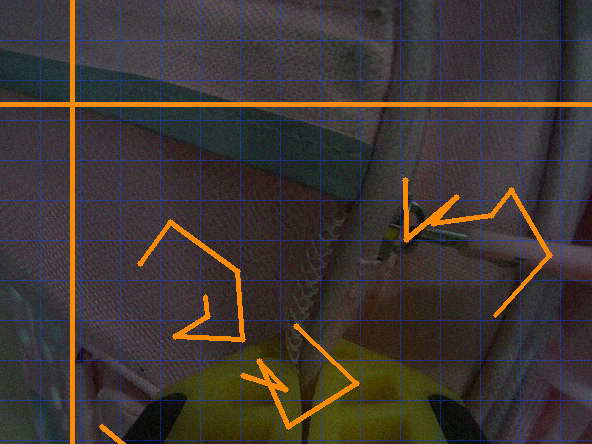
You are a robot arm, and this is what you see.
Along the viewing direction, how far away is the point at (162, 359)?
11.1 centimeters
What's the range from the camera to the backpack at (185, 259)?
10.4 centimeters
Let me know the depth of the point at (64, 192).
11.6 centimeters
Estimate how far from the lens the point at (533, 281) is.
8.7 centimeters
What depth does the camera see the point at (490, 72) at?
9.1 centimeters
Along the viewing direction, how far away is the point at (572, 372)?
8.9 centimeters
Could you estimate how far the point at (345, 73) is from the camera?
7.6 centimeters
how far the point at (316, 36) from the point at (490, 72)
4.7 centimeters
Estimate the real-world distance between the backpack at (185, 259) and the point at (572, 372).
10.4 centimeters
